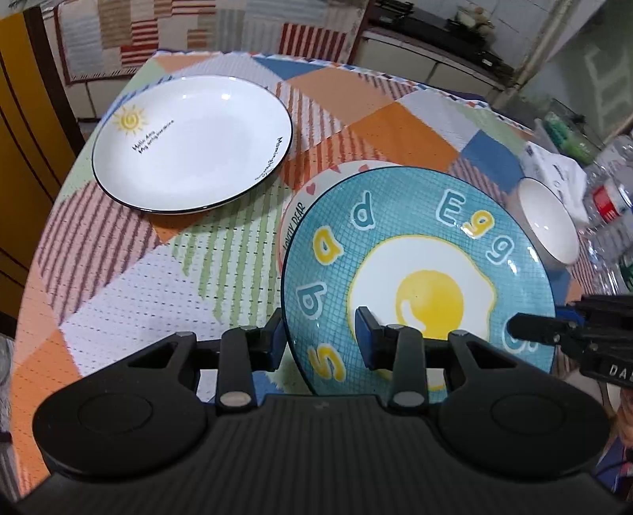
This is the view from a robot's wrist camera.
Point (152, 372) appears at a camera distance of 6.6 cm.
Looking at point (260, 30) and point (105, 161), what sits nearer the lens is point (105, 161).
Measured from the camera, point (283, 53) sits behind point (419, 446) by 97.9 cm.
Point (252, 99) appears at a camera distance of 29.7 cm.
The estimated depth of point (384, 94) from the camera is 40.9 cm.
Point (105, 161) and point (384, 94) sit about 39.1 cm from each other.
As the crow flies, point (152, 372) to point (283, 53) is 126.2 cm.
